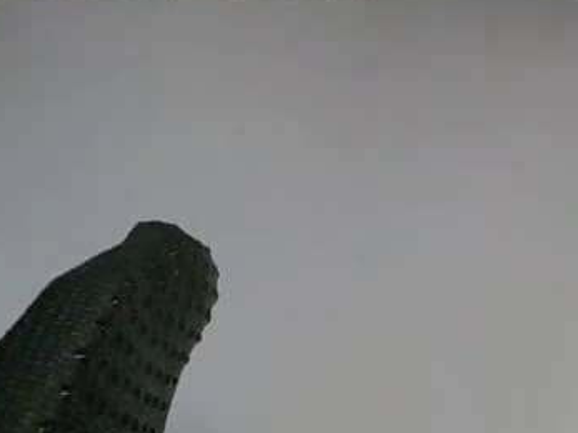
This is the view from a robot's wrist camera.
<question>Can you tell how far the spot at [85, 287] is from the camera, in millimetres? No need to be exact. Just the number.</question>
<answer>82</answer>
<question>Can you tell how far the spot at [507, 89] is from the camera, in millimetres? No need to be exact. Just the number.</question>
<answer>385</answer>
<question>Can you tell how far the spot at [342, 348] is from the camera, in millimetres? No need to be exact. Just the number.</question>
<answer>208</answer>
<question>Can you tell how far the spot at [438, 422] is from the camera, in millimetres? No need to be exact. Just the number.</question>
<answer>182</answer>
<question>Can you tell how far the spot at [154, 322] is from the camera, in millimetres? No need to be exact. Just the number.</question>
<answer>88</answer>
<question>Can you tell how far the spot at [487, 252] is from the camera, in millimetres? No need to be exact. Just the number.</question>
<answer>247</answer>
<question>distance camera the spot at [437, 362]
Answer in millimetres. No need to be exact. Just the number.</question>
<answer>200</answer>
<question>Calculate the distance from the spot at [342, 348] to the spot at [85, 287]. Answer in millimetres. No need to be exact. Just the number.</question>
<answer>136</answer>
